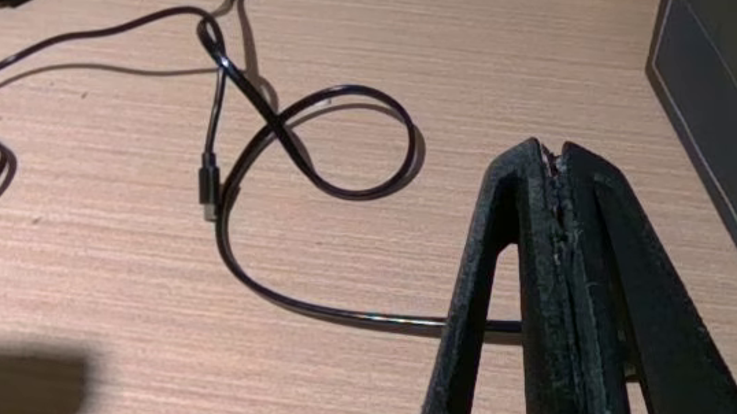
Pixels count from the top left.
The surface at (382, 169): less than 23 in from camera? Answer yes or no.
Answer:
Yes
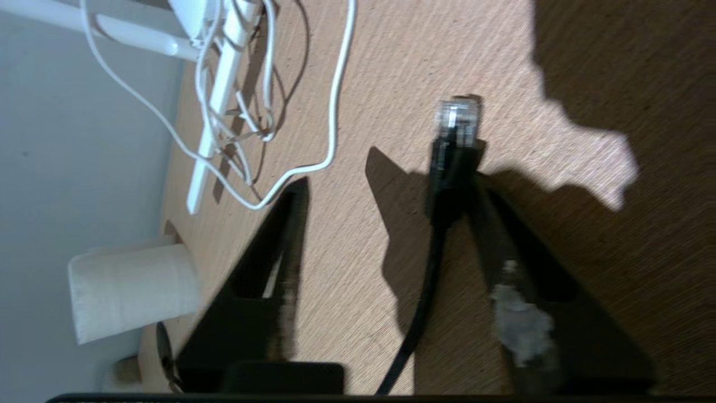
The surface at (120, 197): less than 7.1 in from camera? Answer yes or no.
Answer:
No
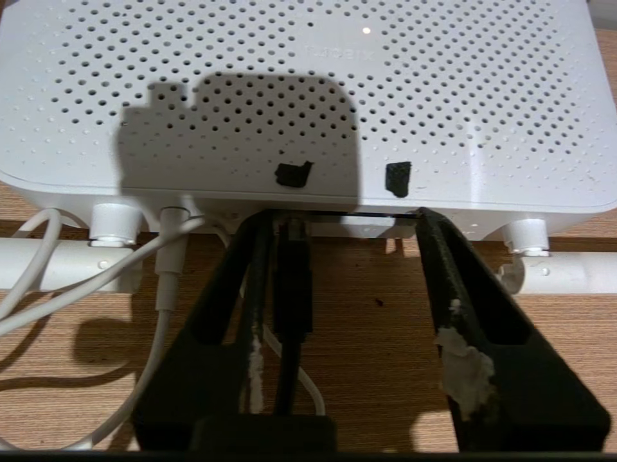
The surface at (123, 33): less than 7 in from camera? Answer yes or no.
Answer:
Yes
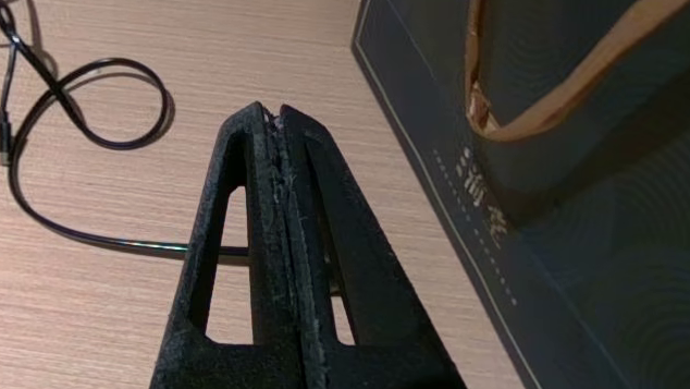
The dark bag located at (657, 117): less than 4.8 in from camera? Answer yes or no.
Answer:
No
